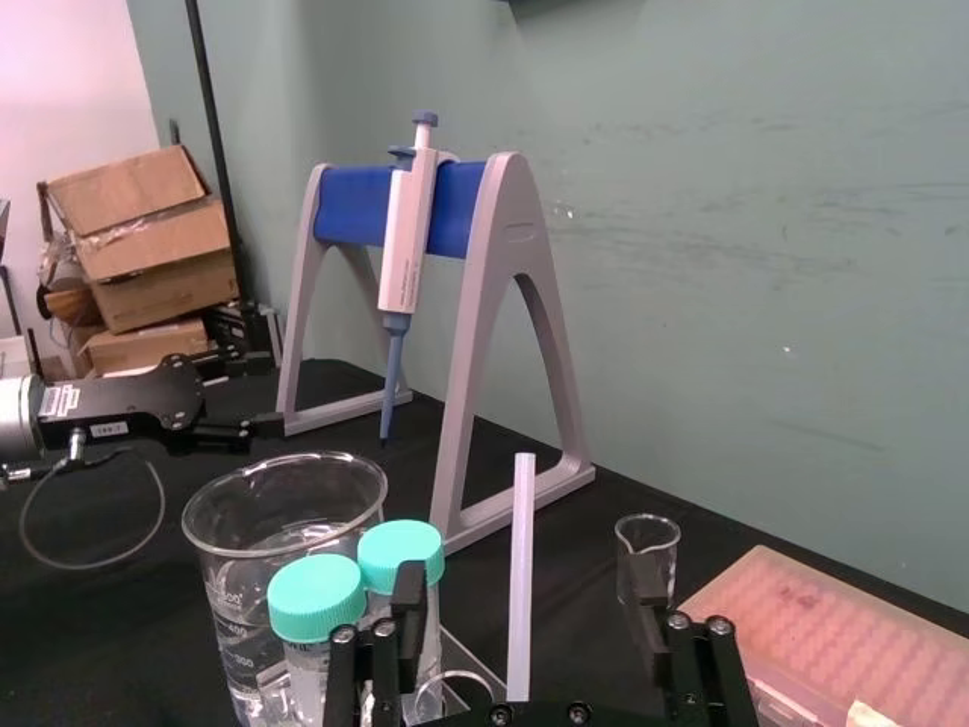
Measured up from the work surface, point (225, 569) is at 108mm.
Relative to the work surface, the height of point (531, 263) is 199mm.
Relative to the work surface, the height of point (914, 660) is 50mm.
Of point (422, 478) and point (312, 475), point (422, 478) is lower.
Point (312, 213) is 229mm above the work surface.
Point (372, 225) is 221mm above the work surface.
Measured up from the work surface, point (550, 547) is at 0mm.
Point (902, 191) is 231mm above the work surface.
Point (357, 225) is 220mm above the work surface.
